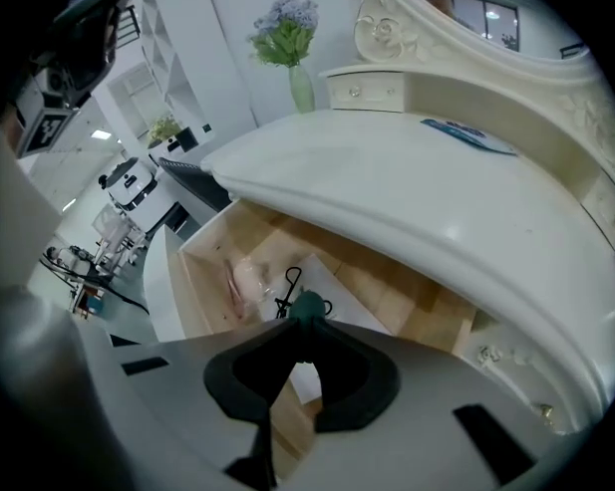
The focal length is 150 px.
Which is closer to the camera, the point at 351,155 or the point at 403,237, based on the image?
the point at 403,237

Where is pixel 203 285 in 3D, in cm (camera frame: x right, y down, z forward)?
(-13.3, 5.1, 16.9)

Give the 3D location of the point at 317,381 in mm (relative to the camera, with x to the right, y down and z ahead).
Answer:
(10, 141, 124)

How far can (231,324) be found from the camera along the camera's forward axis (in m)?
0.154

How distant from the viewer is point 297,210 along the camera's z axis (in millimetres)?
96

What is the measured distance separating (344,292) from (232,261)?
18.5cm

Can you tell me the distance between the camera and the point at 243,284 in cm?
19.0

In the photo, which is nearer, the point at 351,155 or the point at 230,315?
the point at 351,155

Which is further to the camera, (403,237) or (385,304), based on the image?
(385,304)

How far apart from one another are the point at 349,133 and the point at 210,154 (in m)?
0.288

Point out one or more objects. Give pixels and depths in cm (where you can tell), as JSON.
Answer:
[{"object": "white sheet", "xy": [341, 293], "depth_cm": 17.6}, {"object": "clear pinkish packet", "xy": [244, 283]}, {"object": "open wooden drawer", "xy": [194, 293], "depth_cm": 13.6}, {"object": "cream dressing table", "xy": [389, 183], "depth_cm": 8.0}]

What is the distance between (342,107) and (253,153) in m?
0.250

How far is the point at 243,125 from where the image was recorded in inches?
25.58

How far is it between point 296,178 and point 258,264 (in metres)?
0.164

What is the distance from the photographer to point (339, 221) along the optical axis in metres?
0.080

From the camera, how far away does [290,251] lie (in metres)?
0.231

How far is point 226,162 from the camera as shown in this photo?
175 millimetres

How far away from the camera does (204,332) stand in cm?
10.4
